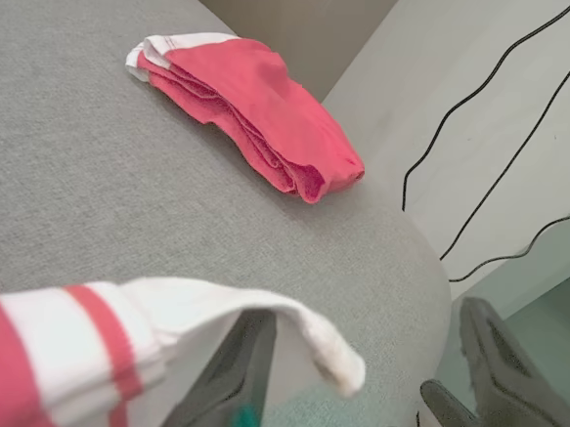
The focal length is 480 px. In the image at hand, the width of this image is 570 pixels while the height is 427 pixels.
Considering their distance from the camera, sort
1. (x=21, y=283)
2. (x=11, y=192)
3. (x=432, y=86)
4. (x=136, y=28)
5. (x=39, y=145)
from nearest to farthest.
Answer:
1. (x=21, y=283)
2. (x=11, y=192)
3. (x=39, y=145)
4. (x=136, y=28)
5. (x=432, y=86)

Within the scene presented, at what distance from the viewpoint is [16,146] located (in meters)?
0.264

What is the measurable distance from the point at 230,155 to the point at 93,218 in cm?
13.2

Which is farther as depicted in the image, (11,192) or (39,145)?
(39,145)

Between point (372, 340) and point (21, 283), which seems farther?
point (372, 340)

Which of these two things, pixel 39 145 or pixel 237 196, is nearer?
pixel 39 145

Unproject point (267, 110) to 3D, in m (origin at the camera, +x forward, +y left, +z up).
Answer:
(0.366, 0.011, 0.074)

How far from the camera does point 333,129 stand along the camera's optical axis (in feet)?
1.472

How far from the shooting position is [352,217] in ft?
1.413

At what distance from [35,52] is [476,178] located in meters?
0.786

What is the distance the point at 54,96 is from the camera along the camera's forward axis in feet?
1.004

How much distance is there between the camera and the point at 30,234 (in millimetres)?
233

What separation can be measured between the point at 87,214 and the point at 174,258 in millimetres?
48

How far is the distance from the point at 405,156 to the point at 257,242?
714 millimetres

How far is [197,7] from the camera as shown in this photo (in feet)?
1.859

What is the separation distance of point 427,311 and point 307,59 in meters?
0.512

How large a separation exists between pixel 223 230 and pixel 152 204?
1.81 inches

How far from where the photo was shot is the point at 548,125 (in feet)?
2.681

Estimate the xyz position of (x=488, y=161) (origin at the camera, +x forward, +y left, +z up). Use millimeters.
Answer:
(889, -391, 103)

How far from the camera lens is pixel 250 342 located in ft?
0.297

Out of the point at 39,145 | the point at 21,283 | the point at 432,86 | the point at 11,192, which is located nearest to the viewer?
the point at 21,283

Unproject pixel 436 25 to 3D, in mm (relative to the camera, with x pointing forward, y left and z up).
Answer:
(881, -278, 344)

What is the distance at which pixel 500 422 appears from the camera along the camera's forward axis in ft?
0.234
